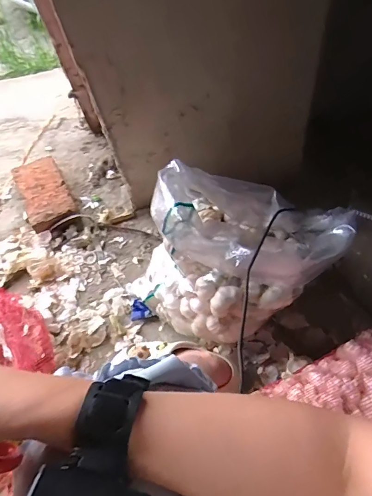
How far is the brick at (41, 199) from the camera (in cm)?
96.6
